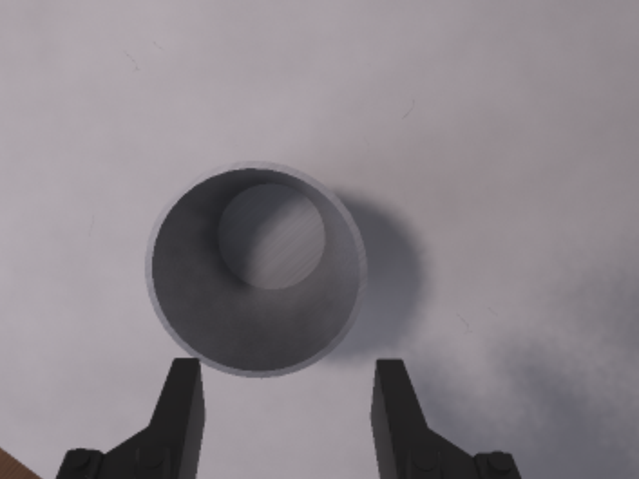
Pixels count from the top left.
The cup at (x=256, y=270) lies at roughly 12.2 in from the camera.
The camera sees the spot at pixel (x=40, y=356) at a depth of 12.8 in.
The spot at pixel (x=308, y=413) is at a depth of 13.0 in.
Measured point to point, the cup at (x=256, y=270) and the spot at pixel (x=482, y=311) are 4.9 in apart.
